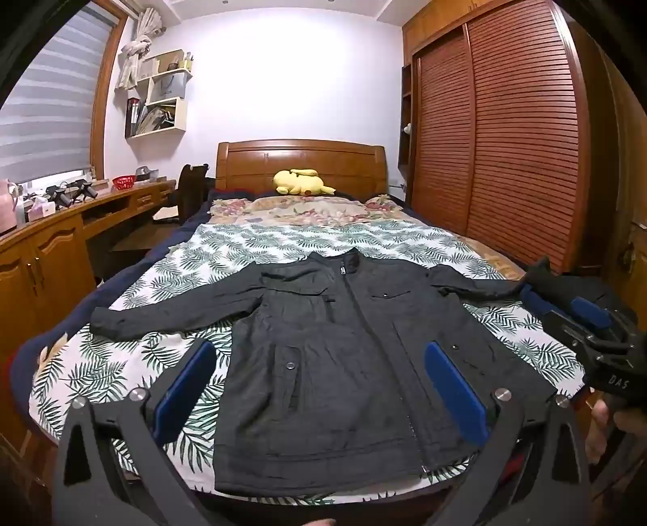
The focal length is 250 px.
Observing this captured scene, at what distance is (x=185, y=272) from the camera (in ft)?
2.299

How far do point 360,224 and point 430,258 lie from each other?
0.490 m

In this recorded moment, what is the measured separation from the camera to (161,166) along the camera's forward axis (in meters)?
1.796

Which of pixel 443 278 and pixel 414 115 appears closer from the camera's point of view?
pixel 443 278

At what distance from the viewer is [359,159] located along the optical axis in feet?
6.503

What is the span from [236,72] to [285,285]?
2.109 metres

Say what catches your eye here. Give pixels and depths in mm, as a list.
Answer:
- dark jacket (340,364): 365 mm
- headboard (299,162): 1904 mm
- bed (134,356): 310 mm

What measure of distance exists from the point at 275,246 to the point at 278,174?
3.374 feet

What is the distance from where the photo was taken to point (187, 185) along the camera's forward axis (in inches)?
49.41

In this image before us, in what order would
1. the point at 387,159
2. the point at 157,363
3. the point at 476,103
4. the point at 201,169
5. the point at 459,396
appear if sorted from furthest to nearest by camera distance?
the point at 387,159, the point at 201,169, the point at 476,103, the point at 157,363, the point at 459,396

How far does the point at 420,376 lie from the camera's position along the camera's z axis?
1.085 ft

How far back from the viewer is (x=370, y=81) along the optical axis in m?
1.758

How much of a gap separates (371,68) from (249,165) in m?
1.452

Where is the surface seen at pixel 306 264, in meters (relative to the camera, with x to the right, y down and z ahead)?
(-0.045, -0.011, 0.743)

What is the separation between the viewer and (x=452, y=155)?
1.245 metres

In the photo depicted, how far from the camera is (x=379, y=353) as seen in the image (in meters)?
0.388

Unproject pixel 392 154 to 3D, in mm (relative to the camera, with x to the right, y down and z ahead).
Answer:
(659, -1058, 2066)

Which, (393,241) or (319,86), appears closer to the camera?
(393,241)
